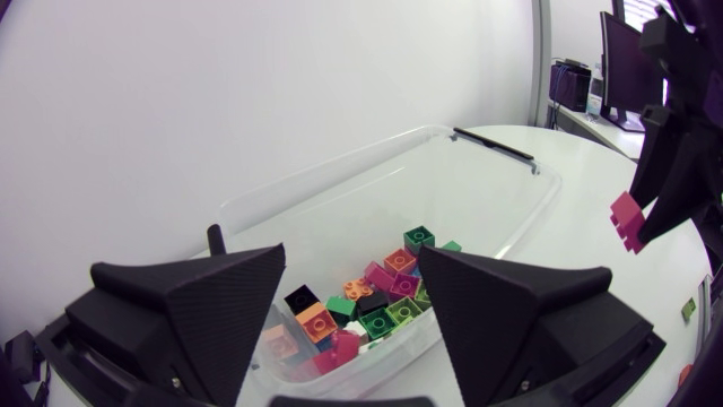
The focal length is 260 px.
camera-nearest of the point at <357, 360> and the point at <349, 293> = the point at <357, 360>
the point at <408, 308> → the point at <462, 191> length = 6 inches
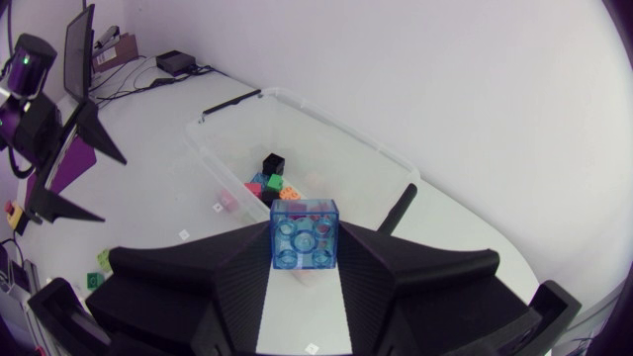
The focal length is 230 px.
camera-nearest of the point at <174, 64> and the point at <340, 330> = the point at <340, 330>
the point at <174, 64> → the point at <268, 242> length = 38 inches
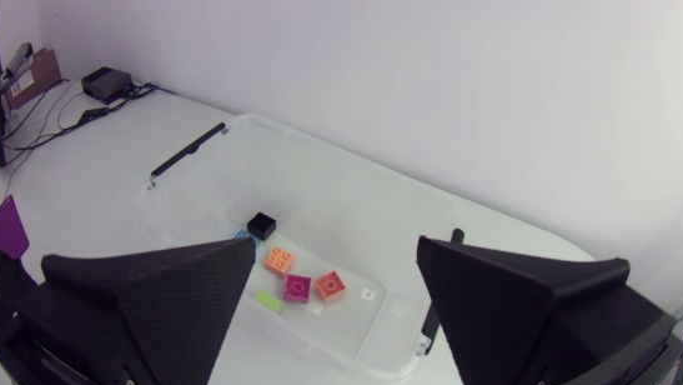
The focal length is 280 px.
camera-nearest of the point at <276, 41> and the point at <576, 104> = the point at <576, 104>
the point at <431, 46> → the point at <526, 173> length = 12 inches
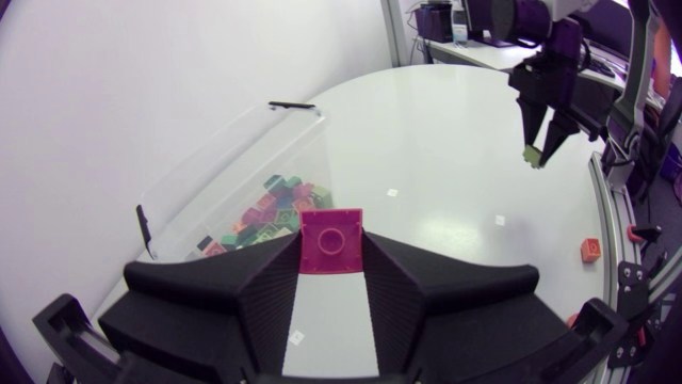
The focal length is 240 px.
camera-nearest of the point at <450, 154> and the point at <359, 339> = the point at <359, 339>
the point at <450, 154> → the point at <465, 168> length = 2 inches
